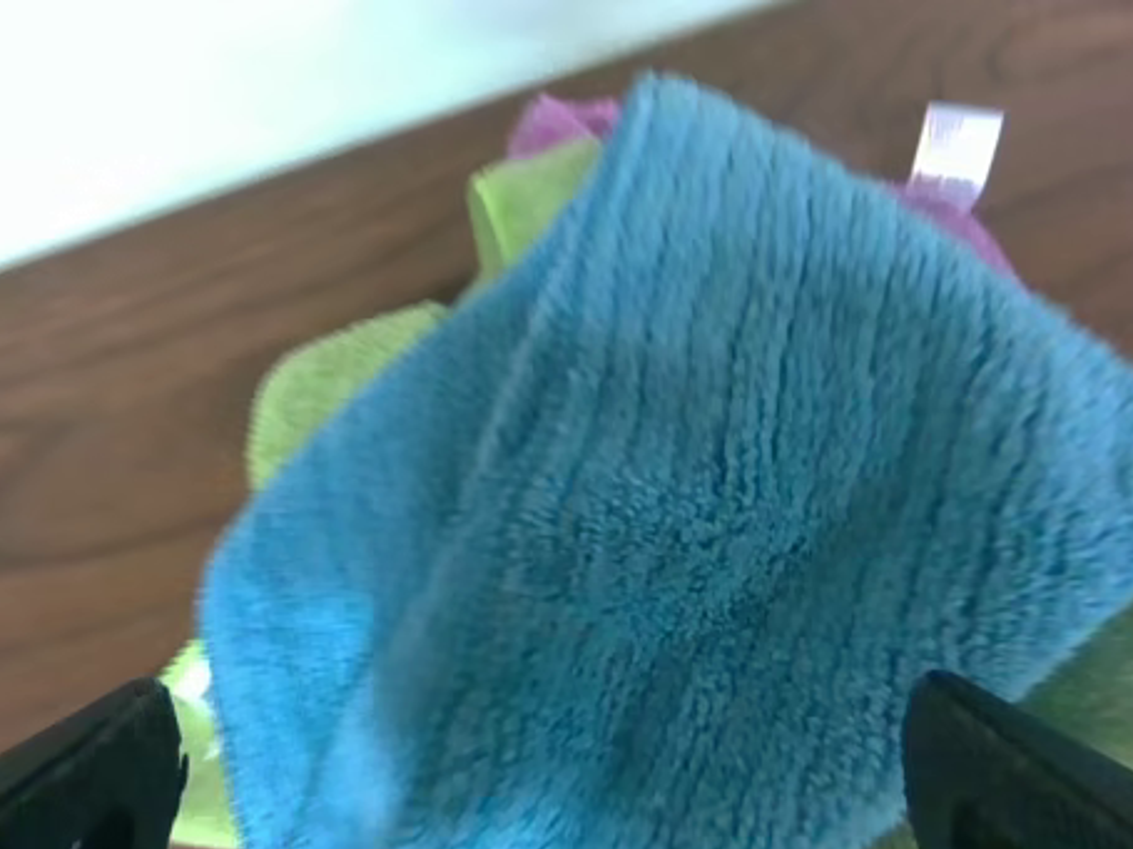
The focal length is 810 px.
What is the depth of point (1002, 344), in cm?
12.8
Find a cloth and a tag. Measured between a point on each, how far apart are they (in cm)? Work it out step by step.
Cloth: at (564, 683), depth ≈ 13.5 cm
Tag: at (962, 128), depth ≈ 24.1 cm
Difference across the image ≈ 18.4 cm
Depth difference = 24.1 - 13.5 = 10.6 cm
Straight-line distance = √(difference across the image² + depth difference²) = √(18.4² + 10.6²) = 21.2 cm
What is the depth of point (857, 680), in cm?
12.5
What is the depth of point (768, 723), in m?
0.13
